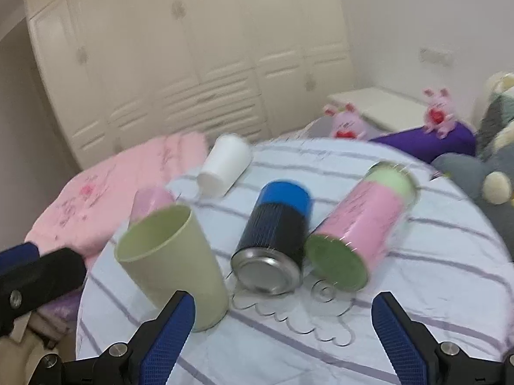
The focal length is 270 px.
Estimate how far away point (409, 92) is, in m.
1.329
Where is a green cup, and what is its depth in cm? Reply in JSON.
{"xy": [165, 252], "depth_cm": 17.6}
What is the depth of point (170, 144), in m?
1.330
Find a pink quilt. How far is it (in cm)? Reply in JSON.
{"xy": [92, 205], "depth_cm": 89.6}
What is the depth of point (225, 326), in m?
0.231
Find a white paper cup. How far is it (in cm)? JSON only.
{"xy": [230, 156], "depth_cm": 40.1}
